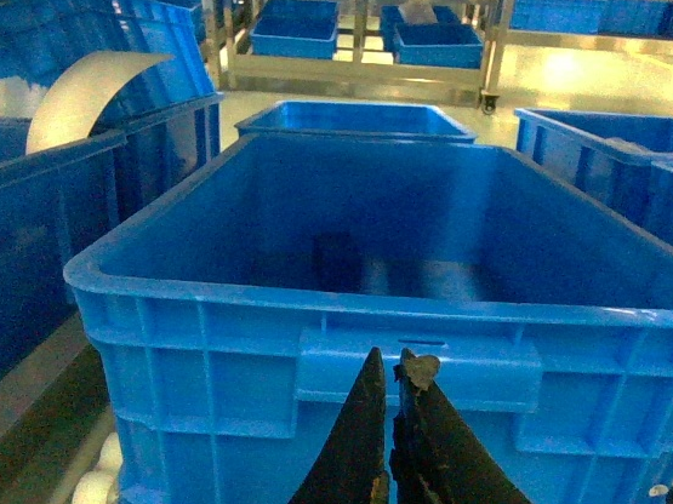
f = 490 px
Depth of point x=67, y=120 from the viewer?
The depth is 54.0 centimetres.

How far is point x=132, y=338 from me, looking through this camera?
Somewhere near 21.7 centimetres.

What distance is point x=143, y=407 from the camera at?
Roughly 24.0 centimetres from the viewpoint.

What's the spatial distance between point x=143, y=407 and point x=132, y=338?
That's roughly 4.4 centimetres.

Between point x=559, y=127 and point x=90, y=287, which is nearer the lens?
Point x=90, y=287 sits closer.

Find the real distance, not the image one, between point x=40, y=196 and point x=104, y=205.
Around 12.3 centimetres.

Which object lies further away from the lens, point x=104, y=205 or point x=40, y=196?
That's point x=104, y=205.

